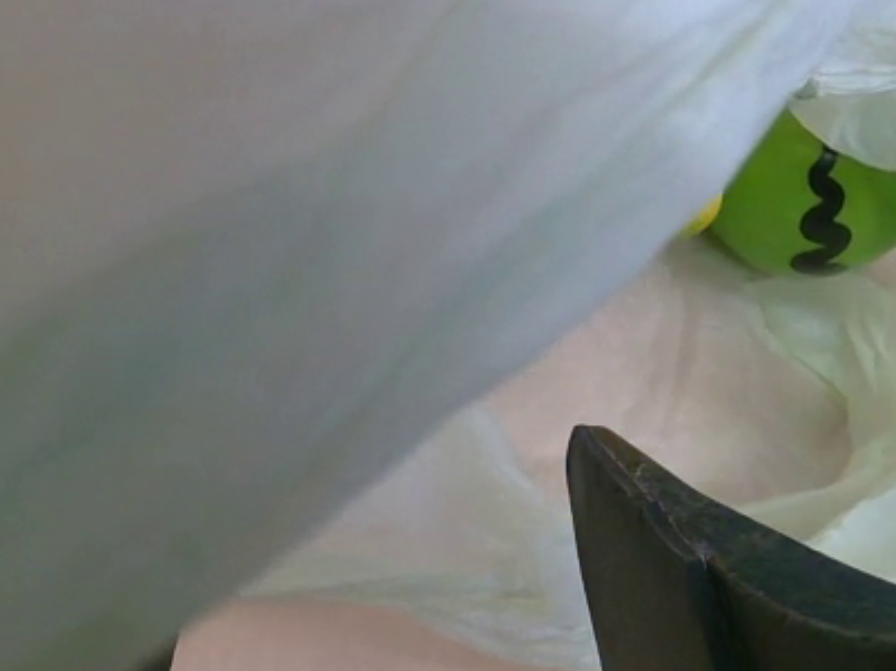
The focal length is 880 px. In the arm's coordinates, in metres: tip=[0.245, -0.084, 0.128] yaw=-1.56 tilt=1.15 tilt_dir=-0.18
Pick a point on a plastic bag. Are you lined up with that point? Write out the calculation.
Plastic bag: at (163, 148)
Going straight down, the gripper lands at: (247, 487)
Gap right in the image ≈ -0.032 m
Gap up in the image ≈ 0.093 m
Image right, in the arm's axes = (cos(yaw), sin(yaw)) = (cos(-1.56), sin(-1.56)) = (0.011, -1.000)
Image up, in the arm's axes = (-sin(yaw), cos(yaw)) = (1.000, 0.011)
Move = gap right * image right + gap up * image up = -0.032 * (0.011, -1.000) + 0.093 * (1.000, 0.011) = (0.093, 0.033) m
Goal = tip + move = (0.245, -0.084) + (0.093, 0.033) = (0.338, -0.051) m
Length of the move = sqrt(0.093^2 + 0.033^2) = 0.099 m
Lined up (within 0.02 m)? 0.099 >= 0.02, so no
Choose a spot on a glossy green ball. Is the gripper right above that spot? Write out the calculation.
Glossy green ball: at (812, 212)
Going straight down, the gripper lands at: (247, 487)
Gap right in the image ≈ 0.167 m
Gap up in the image ≈ 0.086 m
Image right, in the arm's axes = (cos(yaw), sin(yaw)) = (cos(-1.56), sin(-1.56)) = (0.011, -1.000)
Image up, in the arm's axes = (-sin(yaw), cos(yaw)) = (1.000, 0.011)
Move = gap right * image right + gap up * image up = 0.167 * (0.011, -1.000) + 0.086 * (1.000, 0.011) = (0.088, -0.166) m
Goal = tip + move = (0.245, -0.084) + (0.088, -0.166) = (0.333, -0.250) m
Length of the move = sqrt(0.088^2 + (-0.166)^2) = 0.188 m
Lined up (within 0.02 m)? 0.188 >= 0.02, so no
